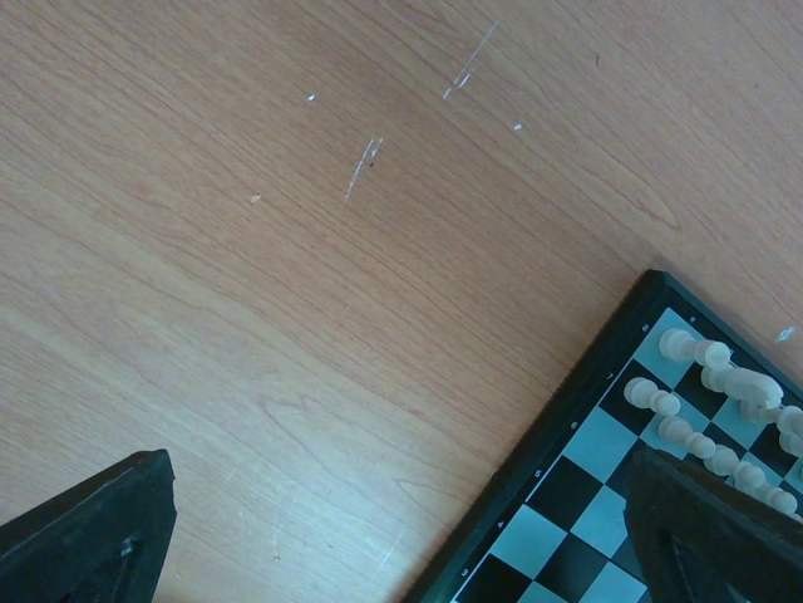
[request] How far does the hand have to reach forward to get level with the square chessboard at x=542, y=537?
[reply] 0.114 meters.
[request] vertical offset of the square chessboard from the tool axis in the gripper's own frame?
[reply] 0.153 meters down.
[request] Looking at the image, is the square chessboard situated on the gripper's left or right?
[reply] Right.
